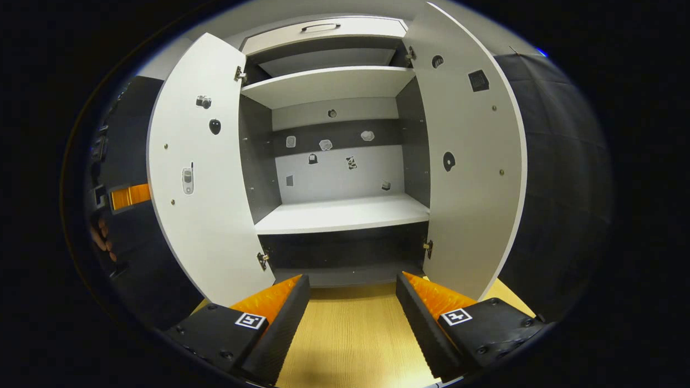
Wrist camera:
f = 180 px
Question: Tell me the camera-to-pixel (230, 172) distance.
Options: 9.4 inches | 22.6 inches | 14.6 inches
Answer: 14.6 inches

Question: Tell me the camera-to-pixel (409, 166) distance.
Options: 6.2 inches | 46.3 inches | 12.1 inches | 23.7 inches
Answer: 23.7 inches

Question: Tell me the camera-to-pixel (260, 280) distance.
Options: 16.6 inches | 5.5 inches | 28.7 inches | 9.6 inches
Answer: 16.6 inches

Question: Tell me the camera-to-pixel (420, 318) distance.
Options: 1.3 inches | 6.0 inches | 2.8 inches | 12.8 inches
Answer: 2.8 inches

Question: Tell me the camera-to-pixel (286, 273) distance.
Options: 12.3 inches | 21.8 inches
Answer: 21.8 inches

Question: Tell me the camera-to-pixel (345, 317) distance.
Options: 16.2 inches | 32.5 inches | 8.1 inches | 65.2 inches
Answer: 16.2 inches

